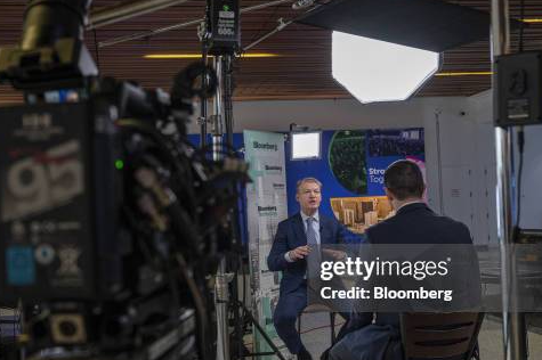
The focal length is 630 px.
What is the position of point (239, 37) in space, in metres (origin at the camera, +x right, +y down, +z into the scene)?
(-0.14, -0.64, 2.82)

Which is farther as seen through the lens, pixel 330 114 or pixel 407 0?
pixel 330 114

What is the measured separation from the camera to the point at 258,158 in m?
5.14

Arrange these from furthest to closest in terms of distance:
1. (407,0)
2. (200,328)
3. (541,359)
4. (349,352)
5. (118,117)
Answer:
1. (541,359)
2. (349,352)
3. (407,0)
4. (200,328)
5. (118,117)

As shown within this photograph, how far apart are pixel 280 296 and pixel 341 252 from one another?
898 millimetres

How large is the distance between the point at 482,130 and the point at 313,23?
8.86 m

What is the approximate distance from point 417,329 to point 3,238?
79.4 inches

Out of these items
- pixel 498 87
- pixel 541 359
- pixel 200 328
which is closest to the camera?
pixel 200 328

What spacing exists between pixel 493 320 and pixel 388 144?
3745 mm

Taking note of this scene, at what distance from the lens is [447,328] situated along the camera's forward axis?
2.65 metres

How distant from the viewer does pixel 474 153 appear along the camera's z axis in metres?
10.8

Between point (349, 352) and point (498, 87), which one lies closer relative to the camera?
point (498, 87)

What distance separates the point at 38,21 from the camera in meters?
1.12

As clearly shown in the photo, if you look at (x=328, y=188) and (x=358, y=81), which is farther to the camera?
(x=328, y=188)

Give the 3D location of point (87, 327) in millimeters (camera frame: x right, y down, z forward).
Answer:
(-298, 240, 1001)

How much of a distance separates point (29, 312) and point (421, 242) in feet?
6.01

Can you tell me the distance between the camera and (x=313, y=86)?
9116mm

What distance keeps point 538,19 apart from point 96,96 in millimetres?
6099

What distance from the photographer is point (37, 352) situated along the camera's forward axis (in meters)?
1.07

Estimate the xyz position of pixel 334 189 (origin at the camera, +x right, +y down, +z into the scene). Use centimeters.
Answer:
(100, 15, 994)

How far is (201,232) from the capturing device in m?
1.23

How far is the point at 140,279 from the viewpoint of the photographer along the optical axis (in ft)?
3.45

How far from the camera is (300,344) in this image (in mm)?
4499
